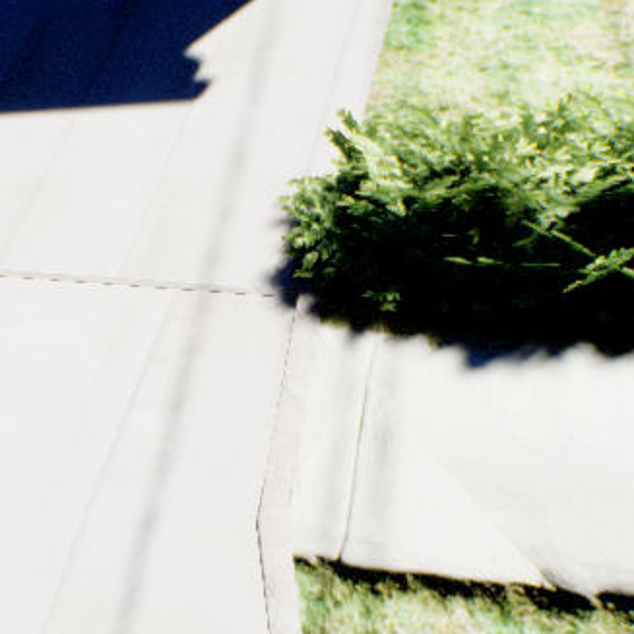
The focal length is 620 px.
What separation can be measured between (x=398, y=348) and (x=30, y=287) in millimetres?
2984

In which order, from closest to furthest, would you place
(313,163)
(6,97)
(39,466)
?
(39,466)
(313,163)
(6,97)

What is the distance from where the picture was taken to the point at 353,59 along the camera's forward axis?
519cm

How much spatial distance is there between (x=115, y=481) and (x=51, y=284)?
1869 millimetres

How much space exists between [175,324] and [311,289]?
0.98m

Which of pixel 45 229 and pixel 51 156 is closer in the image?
pixel 45 229

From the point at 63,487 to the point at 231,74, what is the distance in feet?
12.3

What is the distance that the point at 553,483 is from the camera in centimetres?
310

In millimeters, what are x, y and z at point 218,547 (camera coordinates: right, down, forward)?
(-552, 1263, 3305)

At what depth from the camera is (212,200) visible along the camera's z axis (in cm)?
475

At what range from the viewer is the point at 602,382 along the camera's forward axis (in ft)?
10.8

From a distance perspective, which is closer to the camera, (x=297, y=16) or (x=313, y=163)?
(x=313, y=163)

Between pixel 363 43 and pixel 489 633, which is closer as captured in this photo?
pixel 489 633

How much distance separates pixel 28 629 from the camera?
10.8 ft

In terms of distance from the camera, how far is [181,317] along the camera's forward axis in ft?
13.9

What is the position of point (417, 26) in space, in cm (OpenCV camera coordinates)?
(78, -233, 521)

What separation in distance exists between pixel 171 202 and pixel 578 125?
9.41 ft

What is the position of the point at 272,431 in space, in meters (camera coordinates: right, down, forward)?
(-0.28, 0.68, 3.61)

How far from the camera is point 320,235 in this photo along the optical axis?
3873 mm

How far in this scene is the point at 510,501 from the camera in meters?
3.10

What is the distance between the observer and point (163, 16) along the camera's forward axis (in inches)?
246

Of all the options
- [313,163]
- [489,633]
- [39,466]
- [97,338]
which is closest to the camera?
[489,633]

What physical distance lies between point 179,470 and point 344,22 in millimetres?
4041
